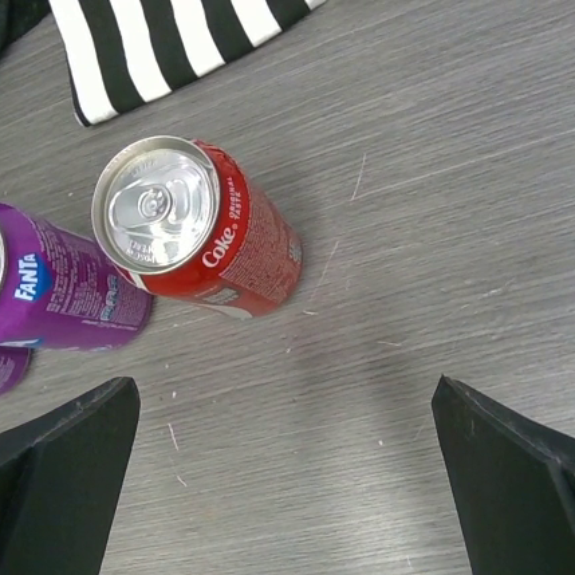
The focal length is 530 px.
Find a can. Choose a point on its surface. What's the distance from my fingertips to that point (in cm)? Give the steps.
Where the fingertips would meet: pixel (283, 391), depth ≈ 14.9 cm
Can: pixel (184, 224), depth ≈ 19.7 cm
Ahead = object depth - fingertip depth = 19.7 - 14.9 = 4.8 cm
Right of the fingertips ≈ -3.8 cm
Down from the fingertips ≈ -5.6 cm
Straight-line distance = √(ahead² + right² + down²) = √(4.8² + (-3.8)² + (-5.6)²) = 8.3 cm
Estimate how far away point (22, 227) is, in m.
0.23
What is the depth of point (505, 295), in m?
0.27
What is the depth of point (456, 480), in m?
0.13
